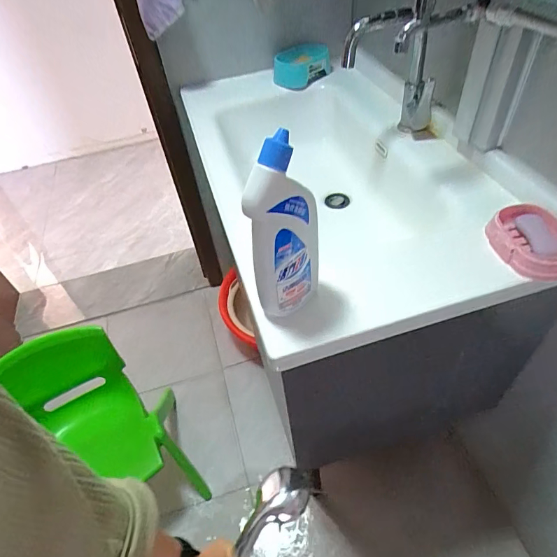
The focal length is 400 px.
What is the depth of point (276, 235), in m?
0.444
